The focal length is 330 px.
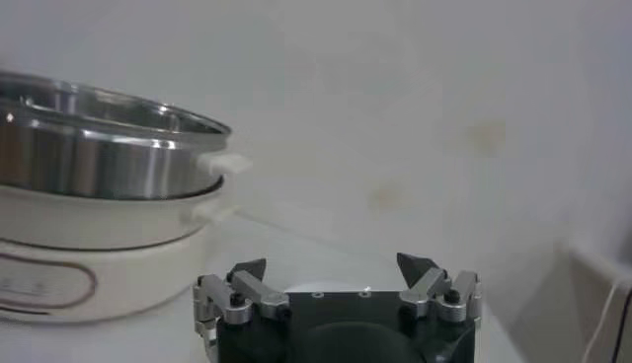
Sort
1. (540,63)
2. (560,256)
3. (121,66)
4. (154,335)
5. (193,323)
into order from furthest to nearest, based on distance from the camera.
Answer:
(121,66) → (560,256) → (540,63) → (193,323) → (154,335)

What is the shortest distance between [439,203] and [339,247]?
231 millimetres

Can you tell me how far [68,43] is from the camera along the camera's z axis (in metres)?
0.745

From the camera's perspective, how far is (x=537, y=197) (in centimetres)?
63.6

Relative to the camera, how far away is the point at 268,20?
65.9 cm

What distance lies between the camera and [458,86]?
619mm

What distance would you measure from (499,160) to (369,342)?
61.5cm

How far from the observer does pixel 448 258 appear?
2.245 feet

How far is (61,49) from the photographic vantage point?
2.459 feet

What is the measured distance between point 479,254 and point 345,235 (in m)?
0.281

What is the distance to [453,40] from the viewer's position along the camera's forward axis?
0.607 meters

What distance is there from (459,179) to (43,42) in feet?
3.227

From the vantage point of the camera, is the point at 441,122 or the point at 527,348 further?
the point at 527,348

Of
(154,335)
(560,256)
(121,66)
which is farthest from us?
(121,66)

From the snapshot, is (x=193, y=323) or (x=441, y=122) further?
(x=441, y=122)

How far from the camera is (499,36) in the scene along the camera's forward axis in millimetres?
593

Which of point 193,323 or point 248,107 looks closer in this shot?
point 193,323

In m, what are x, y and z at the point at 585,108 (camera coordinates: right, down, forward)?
(0.494, -0.147, 0.596)

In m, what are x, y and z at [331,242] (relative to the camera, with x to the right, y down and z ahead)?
(0.028, 0.120, 0.715)

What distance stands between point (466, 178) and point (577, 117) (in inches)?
8.76

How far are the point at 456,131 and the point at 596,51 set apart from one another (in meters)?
0.268

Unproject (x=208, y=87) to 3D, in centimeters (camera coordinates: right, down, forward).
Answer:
(-24.0, -22.0, 71.0)

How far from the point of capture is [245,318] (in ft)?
0.483
